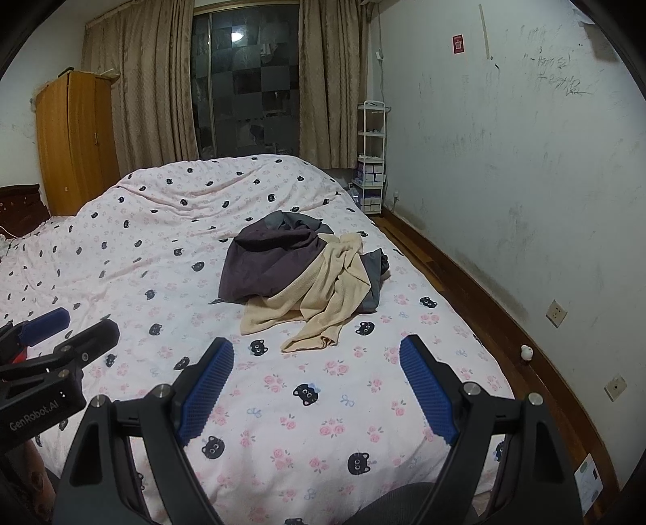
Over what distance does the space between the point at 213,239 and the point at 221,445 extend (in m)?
0.591

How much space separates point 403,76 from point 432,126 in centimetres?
54.5

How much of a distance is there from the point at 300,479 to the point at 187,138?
226.3 cm

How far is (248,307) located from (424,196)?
4.921 feet

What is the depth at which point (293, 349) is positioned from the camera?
0.369 meters

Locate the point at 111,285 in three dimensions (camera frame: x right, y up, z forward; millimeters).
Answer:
(-564, -38, 513)

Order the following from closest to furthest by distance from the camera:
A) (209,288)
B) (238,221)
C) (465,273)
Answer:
1. (209,288)
2. (238,221)
3. (465,273)

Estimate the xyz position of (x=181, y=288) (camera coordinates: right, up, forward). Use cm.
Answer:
(-30.8, -3.9, 51.0)

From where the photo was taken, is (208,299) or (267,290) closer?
(267,290)

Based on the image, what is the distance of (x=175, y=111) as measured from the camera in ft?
4.960

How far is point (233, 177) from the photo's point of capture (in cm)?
92.2

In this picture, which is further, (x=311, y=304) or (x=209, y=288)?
(x=209, y=288)

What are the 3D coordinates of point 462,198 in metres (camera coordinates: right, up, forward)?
(0.811, 0.406, 1.166)

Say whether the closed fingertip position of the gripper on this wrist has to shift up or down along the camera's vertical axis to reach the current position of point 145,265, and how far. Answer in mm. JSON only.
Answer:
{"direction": "up", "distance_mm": 53}

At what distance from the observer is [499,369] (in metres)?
0.300

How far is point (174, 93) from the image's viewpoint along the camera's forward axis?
4.651 ft

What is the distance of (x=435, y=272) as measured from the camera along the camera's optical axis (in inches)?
57.39

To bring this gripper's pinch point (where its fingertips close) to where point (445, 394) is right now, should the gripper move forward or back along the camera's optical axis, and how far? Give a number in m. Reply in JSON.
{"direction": "back", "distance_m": 0.055}

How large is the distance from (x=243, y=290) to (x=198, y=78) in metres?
2.191

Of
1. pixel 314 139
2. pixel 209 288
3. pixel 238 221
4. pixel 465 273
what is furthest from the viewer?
pixel 314 139

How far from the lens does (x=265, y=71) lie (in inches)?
62.82

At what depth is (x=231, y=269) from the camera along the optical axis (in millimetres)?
463

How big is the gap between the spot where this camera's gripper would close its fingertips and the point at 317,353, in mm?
247

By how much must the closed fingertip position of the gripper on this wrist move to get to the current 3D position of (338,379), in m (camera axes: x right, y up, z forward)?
(0.030, -0.110, 0.187)

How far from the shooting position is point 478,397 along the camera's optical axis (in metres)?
0.067

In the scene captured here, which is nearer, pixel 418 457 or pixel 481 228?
pixel 418 457

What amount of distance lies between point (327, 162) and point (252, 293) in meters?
1.935
